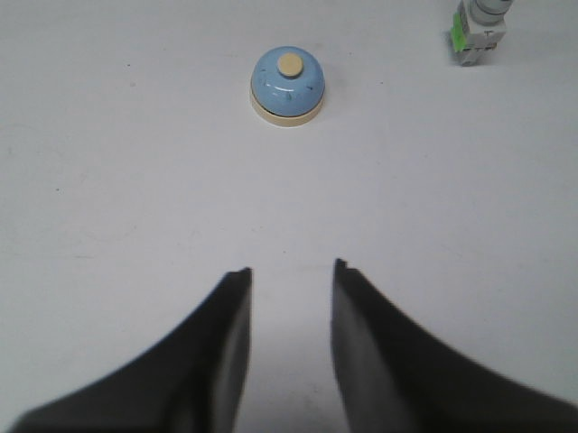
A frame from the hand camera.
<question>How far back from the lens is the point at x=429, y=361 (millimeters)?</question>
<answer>74 millimetres.</answer>
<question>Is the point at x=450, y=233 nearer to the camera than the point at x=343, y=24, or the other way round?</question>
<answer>The point at x=450, y=233.</answer>
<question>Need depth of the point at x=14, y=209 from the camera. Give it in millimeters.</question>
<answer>333 millimetres.</answer>
